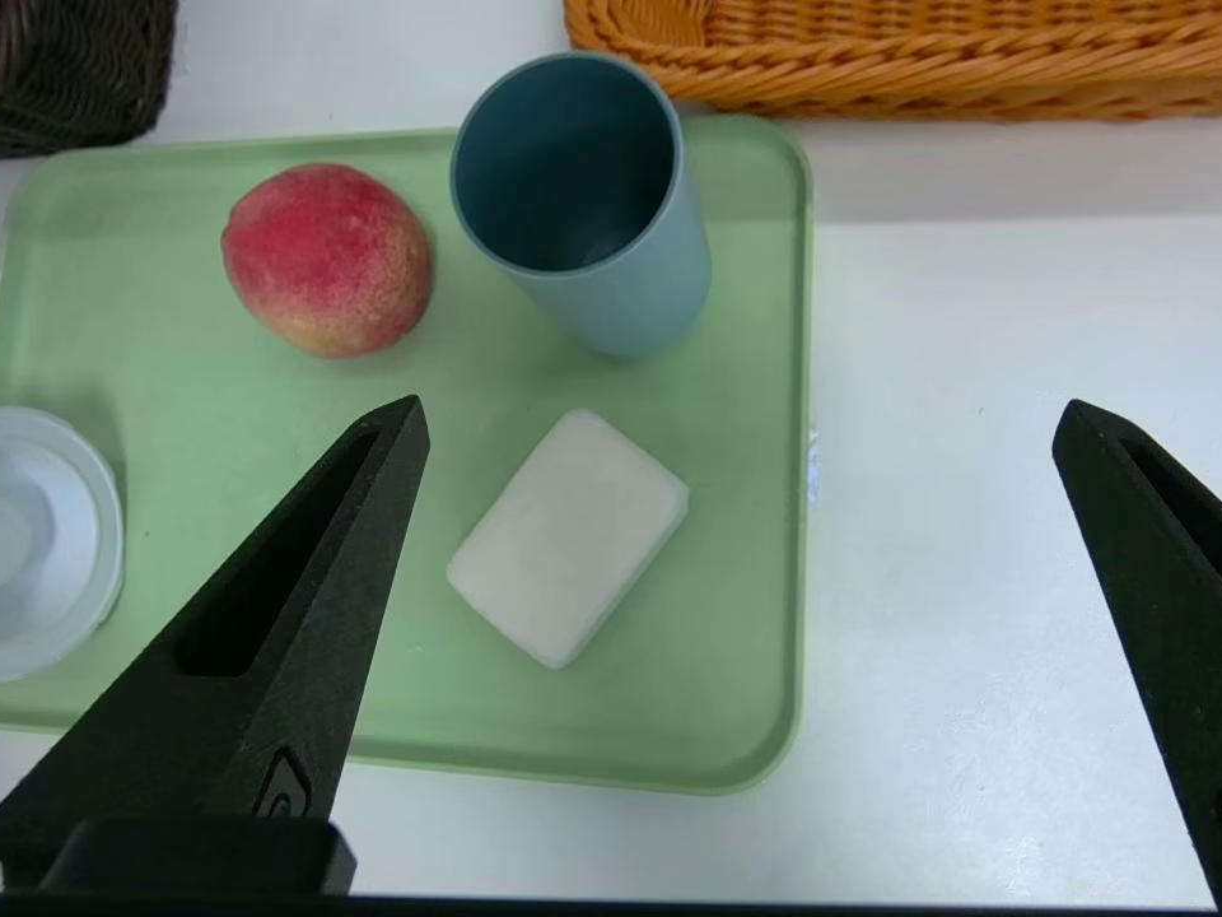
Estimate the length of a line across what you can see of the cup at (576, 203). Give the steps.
Real size ~ 10.8 cm
Edge pixels: (542, 59), (612, 355)
Size in the image = sqrt((612 - 542)**2 + (355 - 59)**2) = 304 px
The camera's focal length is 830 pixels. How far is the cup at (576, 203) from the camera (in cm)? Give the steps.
Distance = focal length * real size / size in the image = 830 * 10.8 / 304 = 29.5 cm
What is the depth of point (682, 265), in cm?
28.0
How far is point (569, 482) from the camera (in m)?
0.310
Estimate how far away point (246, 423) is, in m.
0.368
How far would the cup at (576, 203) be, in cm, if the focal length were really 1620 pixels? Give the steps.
Distance = focal length * real size / size in the image = 1620 * 10.8 / 304 = 57.6 cm
